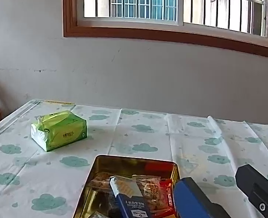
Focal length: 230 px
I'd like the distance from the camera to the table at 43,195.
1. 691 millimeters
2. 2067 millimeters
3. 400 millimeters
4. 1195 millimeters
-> 3
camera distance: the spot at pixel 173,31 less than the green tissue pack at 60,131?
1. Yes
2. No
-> 2
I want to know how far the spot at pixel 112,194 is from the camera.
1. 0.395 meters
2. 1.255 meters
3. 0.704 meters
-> 1
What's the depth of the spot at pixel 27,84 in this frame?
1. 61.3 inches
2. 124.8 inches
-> 1
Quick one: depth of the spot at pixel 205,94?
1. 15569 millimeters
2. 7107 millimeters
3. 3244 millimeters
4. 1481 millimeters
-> 4
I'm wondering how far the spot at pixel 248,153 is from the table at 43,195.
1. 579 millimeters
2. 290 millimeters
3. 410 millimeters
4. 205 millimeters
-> 1
